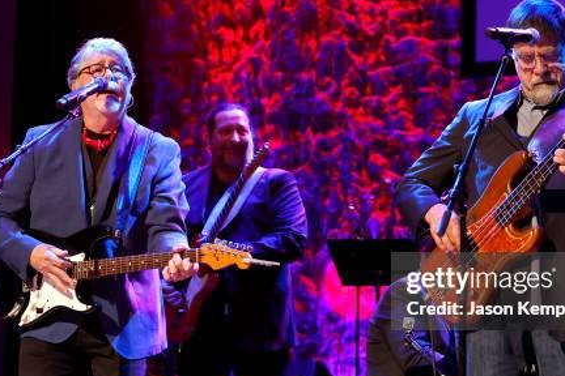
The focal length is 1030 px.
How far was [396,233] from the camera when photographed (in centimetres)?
806

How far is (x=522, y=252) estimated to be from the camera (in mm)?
3612

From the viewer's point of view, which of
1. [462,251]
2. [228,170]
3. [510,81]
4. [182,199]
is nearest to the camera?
[462,251]

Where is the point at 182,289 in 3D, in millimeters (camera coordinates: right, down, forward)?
(-541, 549, 5613)

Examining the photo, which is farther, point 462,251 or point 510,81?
point 510,81

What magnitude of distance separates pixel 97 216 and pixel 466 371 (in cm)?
168

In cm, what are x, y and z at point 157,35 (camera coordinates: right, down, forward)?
(-108, -132, 901)

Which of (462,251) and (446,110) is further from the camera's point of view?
(446,110)

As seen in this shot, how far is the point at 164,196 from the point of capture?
4478 mm

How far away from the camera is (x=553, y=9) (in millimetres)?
3849

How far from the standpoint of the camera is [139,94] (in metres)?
8.98

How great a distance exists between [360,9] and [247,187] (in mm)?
3125

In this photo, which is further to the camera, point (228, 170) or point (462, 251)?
point (228, 170)

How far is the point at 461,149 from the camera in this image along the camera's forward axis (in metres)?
4.09

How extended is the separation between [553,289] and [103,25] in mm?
5998

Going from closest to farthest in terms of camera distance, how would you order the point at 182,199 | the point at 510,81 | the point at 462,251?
the point at 462,251, the point at 182,199, the point at 510,81

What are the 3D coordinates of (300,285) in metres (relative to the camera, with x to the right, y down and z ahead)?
(0.14, 0.78, 8.29)

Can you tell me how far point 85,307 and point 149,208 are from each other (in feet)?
1.82

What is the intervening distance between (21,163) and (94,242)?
0.53 meters

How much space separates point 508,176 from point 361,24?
481cm

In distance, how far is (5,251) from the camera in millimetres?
4325

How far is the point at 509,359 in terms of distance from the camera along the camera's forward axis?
364 cm

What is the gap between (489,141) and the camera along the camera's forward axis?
12.9 ft
